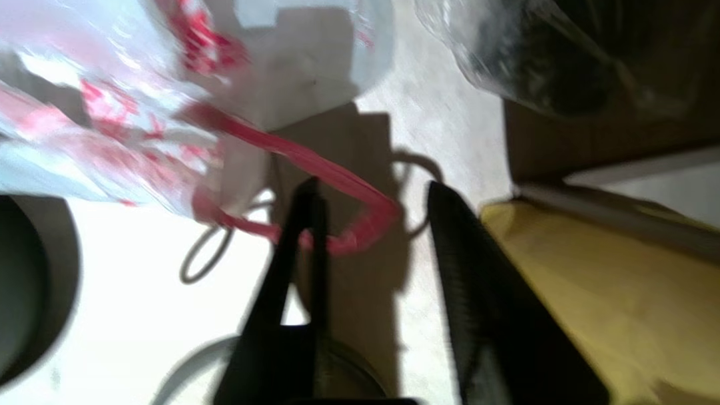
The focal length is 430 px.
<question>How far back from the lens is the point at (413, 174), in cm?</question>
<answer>roughly 39.9 cm</answer>
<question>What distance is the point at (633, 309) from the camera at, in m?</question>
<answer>roughly 0.245 m</answer>
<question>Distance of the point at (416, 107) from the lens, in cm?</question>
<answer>roughly 38.4 cm</answer>
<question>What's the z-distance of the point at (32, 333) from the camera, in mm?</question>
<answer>roughly 348 mm</answer>
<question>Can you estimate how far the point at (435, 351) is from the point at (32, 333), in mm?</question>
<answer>roughly 373 mm</answer>
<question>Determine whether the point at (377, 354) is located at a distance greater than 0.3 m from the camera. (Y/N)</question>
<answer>Y</answer>
